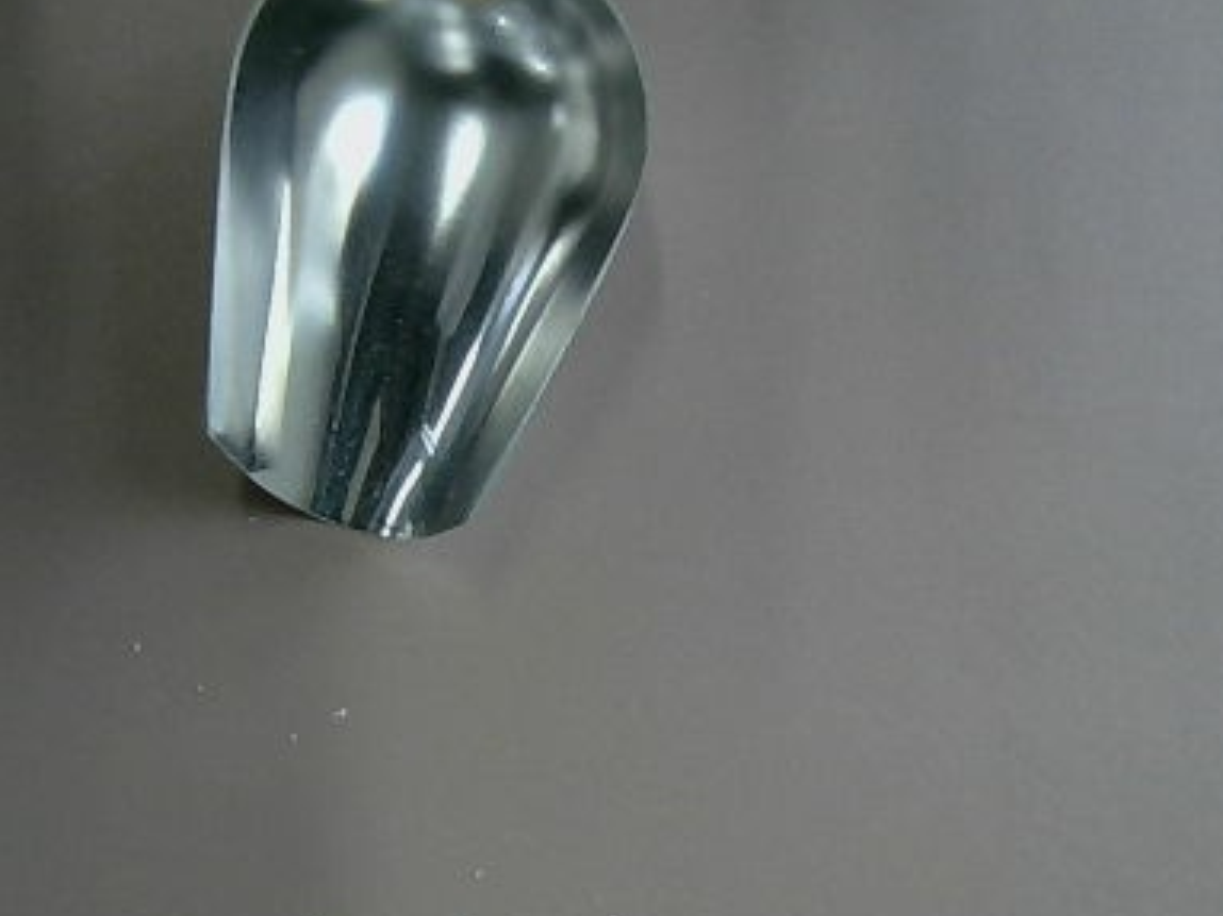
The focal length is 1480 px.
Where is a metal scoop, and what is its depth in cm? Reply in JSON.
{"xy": [426, 215], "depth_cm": 35.6}
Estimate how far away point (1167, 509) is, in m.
0.392
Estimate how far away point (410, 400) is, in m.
0.359
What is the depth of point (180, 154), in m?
0.377
